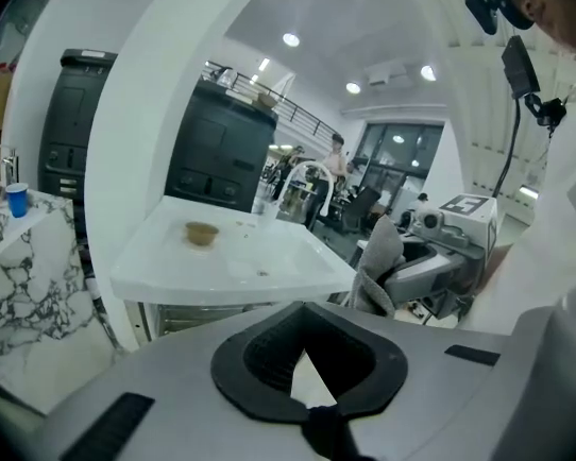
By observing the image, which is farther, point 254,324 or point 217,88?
point 217,88

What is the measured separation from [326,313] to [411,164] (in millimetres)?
5611

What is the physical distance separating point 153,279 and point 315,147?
6515 millimetres

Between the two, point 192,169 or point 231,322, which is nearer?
point 231,322

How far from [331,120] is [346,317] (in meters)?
7.110

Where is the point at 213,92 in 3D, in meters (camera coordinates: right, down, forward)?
(-0.355, -0.623, 0.568)

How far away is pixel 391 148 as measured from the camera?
4382mm

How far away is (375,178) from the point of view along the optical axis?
4945mm

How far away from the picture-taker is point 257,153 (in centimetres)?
82.4

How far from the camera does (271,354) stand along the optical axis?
0.244 ft

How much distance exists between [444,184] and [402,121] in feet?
8.394

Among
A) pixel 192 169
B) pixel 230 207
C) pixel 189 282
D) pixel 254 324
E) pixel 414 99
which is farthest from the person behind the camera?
pixel 414 99

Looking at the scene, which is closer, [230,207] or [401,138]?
[230,207]

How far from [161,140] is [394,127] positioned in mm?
6406

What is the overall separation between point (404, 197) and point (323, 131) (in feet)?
12.754

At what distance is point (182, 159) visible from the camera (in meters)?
0.676

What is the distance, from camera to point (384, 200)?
15.025ft

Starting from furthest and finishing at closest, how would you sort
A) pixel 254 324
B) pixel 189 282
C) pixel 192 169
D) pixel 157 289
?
pixel 192 169
pixel 189 282
pixel 157 289
pixel 254 324

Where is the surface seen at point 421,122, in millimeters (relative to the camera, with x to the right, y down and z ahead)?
(3902, -3197, 3297)

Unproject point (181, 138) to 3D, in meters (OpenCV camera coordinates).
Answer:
(-0.514, -0.429, 0.633)

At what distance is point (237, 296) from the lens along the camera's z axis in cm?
33.1

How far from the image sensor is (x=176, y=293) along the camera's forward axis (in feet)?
0.866

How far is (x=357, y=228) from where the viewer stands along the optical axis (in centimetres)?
188.5
